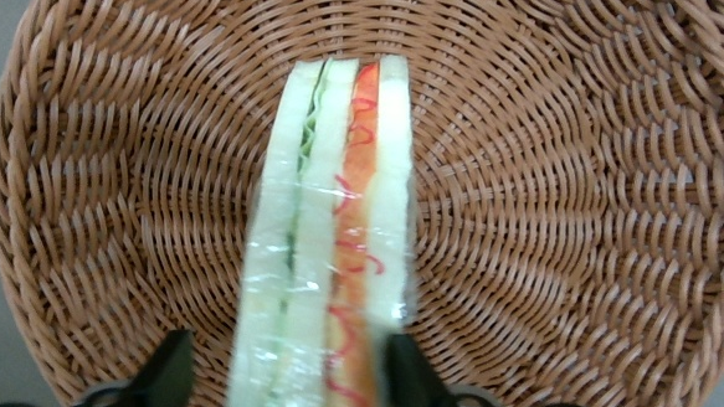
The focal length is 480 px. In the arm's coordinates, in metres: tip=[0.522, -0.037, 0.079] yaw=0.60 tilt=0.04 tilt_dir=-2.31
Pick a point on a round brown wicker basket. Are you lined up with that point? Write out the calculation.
Round brown wicker basket: at (554, 17)
Where the gripper would land: (294, 349)
Gap right in the picture ≈ 0.105 m
Gap up in the picture ≈ 0.116 m
Picture right, in the arm's axes = (cos(yaw), sin(yaw)) = (cos(0.60), sin(0.60)) = (0.825, 0.565)
Picture up, in the arm's axes = (-sin(yaw), cos(yaw)) = (-0.565, 0.825)
Move = gap right × picture right + gap up × picture up = 0.105 × (0.825, 0.565) + 0.116 × (-0.565, 0.825) = (0.021, 0.155) m
Target = tip + move = (0.522, -0.037) + (0.021, 0.155) = (0.543, 0.118) m
Length of the move = √(0.021² + 0.155²) = 0.156 m
Lined up (within 0.02 m)? 0.156 ≥ 0.02, so no
